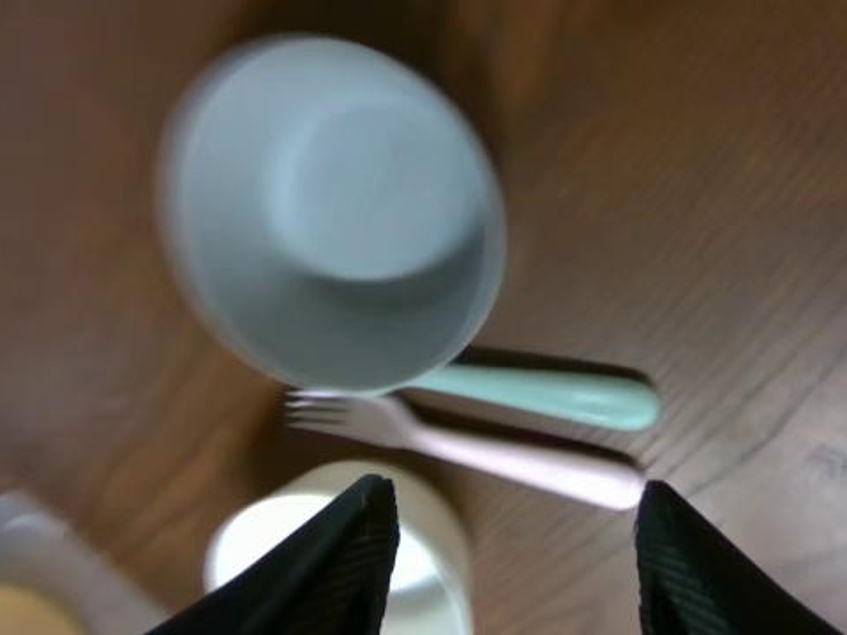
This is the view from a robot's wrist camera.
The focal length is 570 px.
Report the distance the fork located at (592, 478) lies ahead of the fingertips along the gripper's heading.
Answer: 0.128 metres
What direction, left or right, puts the gripper in line with the fork located at (592, 478)?
Answer: right
What's the end-effector-frame vertical offset between the gripper's line and the white bowl located at (332, 203)?
Answer: up: 0.015 metres
Gripper needs to go left or right to reach the white bowl located at (332, 203)?
Answer: left
what's the forward distance to the white bowl located at (332, 203) from the fingertips along the gripper's axis
Answer: 0.162 metres
